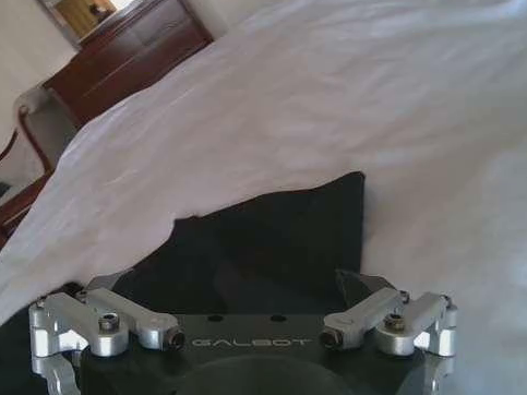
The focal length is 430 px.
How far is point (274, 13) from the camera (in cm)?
118.3
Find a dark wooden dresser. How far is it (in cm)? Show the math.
Location: (129, 54)
Opposite edges: (59, 98), (192, 10)
Size in the image = √((192 − 59)² + (98 − 10)²) = 159 px
True size ≈ 109.0 cm
Distance = focal length × true size ÷ size in the image = 430 × 109.0 ÷ 159 = 294.8 cm
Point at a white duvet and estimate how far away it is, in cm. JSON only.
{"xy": [412, 68], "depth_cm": 45.9}
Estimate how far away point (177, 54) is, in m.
2.869
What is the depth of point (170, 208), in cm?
53.4
